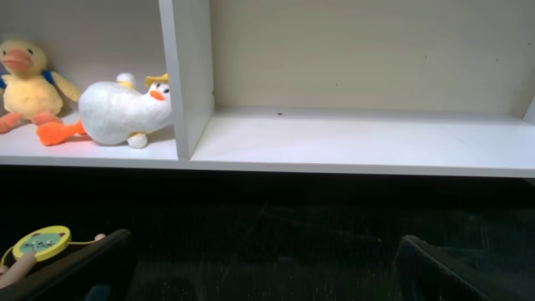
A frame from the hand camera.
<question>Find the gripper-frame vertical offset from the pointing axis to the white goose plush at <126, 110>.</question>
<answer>3.3cm down</answer>
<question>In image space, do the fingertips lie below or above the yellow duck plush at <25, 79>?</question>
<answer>below</answer>
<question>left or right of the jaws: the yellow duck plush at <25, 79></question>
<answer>left</answer>
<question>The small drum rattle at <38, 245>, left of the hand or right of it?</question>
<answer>left</answer>
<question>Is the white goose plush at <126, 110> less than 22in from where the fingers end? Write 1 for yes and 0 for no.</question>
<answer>1</answer>
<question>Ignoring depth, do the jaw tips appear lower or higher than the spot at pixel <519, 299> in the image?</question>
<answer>higher</answer>
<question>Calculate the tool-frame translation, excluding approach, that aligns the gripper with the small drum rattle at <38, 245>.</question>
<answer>24.7cm left and 15.1cm down</answer>
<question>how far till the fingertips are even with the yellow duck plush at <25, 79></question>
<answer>29.3cm</answer>
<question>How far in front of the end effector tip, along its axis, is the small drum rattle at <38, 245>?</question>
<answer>13.2cm</answer>
